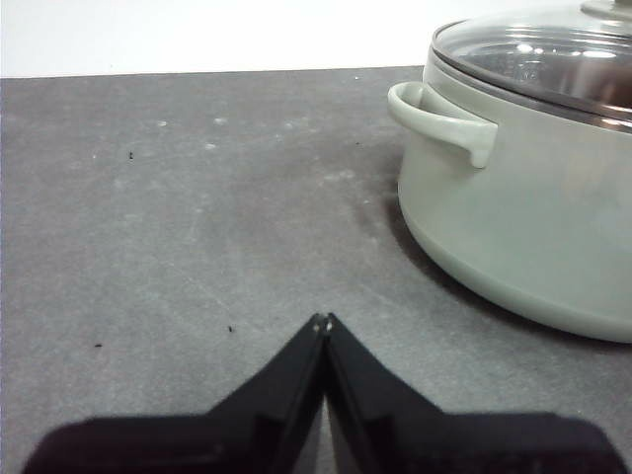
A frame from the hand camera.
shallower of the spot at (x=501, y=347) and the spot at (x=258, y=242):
the spot at (x=501, y=347)
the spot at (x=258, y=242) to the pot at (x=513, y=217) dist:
181 mm
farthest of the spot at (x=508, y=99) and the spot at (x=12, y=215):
the spot at (x=12, y=215)
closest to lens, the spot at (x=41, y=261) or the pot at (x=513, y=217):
the pot at (x=513, y=217)
